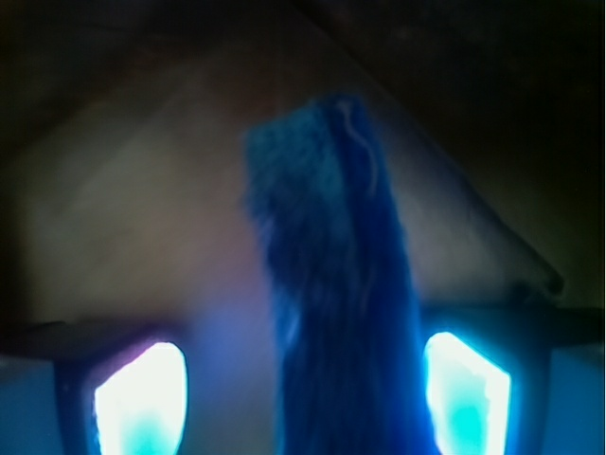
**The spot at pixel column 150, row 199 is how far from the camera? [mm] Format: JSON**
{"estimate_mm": 81}

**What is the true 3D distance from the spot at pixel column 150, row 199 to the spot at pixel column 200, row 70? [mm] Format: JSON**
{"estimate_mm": 36}

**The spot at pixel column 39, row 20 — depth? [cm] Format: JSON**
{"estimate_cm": 8.2}

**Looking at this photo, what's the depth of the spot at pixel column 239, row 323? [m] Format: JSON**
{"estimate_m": 0.079}

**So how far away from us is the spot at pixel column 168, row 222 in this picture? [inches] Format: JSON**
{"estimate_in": 3.2}

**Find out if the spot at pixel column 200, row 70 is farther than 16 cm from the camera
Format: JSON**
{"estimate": false}

